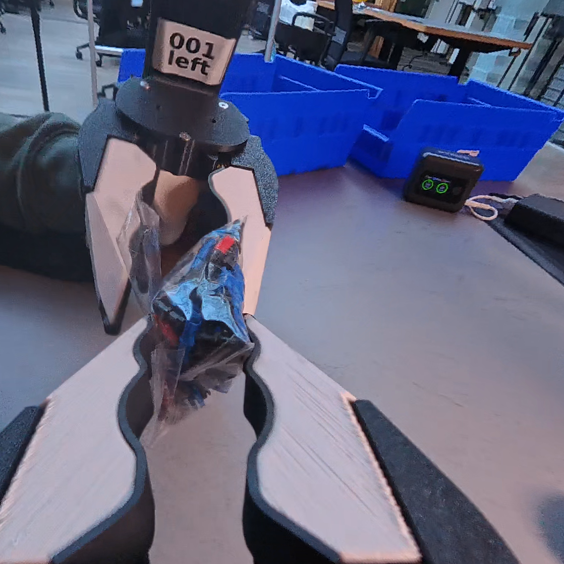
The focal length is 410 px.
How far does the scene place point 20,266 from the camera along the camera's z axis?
299mm

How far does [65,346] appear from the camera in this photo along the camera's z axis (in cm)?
24.6

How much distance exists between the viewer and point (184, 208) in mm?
239

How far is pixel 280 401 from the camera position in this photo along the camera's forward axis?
0.093 m

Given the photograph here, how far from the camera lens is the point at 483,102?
2.882 feet

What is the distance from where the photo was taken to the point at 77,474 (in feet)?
0.212

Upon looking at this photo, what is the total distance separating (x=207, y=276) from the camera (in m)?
0.128

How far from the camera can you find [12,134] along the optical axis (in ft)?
0.912

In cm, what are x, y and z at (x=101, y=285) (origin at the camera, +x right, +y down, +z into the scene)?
(-7.2, 0.2, 15.2)

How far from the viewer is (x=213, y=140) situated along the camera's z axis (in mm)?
224
